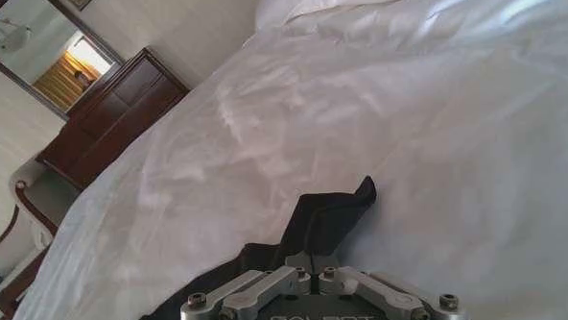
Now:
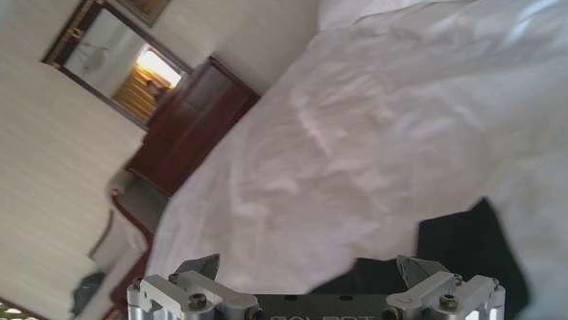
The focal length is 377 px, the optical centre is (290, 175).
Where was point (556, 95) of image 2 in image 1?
[451, 82]
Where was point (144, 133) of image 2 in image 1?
[63, 122]
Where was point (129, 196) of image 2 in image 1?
[37, 189]
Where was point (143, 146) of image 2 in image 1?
[59, 136]
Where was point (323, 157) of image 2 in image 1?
[234, 145]
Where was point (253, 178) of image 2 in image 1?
[164, 167]
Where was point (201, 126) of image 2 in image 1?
[129, 121]
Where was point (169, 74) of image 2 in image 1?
[100, 65]
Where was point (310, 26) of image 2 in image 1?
[252, 32]
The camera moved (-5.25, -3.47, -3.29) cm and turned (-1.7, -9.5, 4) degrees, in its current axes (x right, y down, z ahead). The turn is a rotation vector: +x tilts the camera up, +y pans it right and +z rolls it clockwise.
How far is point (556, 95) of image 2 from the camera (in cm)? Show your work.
In image 1: (451, 82)
Lens distortion: small
Corrected for the turn = (451, 82) rotated by (1.7, 9.5, -4) degrees = (525, 47)
Disparity in y = 47 - 95 = -48 px
Pixels from centre = 47 - 175 = -128 px
Depth = (focal length · move down - pixels from centre · move ahead) / disparity = (377 · (-3.47) - (-128) · (-3.29)) / (-48) = (-1308.19 - 421.12) / (-48) = -1729.31 / (-48) = 36.0 cm
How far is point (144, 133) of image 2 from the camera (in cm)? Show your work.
In image 1: (63, 122)
Lens distortion: small
Corrected for the turn = (63, 122) rotated by (1.7, 9.5, -4) degrees = (137, 128)
Disparity in x = 137 - 144 = -7 px, too small to triangulate
Depth by eye ≈ 332.3 cm
